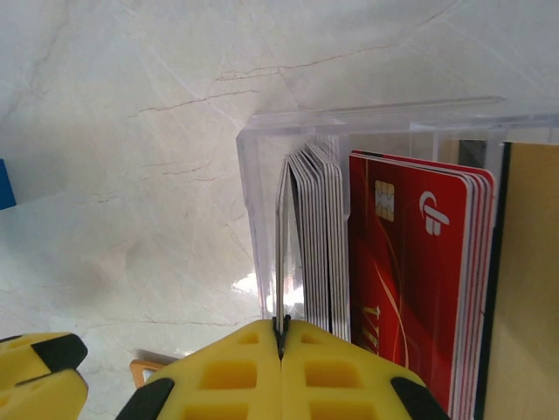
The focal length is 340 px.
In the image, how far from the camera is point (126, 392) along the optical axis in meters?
0.251

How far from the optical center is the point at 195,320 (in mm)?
201

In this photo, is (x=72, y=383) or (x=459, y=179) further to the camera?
(x=72, y=383)

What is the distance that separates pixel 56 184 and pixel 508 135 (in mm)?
232

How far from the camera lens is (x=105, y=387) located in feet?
0.850

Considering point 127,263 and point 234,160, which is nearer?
point 234,160

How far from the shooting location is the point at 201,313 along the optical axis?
0.197m

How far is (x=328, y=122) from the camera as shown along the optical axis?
137mm

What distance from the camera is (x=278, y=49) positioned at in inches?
5.35

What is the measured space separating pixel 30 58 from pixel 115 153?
2.75 inches

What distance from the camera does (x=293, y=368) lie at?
0.066m

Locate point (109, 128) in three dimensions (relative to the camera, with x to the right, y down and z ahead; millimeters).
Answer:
(-87, -44, 179)

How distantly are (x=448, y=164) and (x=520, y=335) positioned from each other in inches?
1.69

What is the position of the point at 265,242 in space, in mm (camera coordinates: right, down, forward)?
(-5, 15, 166)

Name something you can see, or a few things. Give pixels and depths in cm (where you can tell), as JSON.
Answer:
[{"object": "clear plastic box", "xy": [376, 116]}, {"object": "credit cards", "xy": [319, 236], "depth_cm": 10.5}]

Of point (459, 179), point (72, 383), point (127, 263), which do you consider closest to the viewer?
point (459, 179)

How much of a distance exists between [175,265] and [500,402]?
15.6 centimetres

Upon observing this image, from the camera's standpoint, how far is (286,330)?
0.083 meters
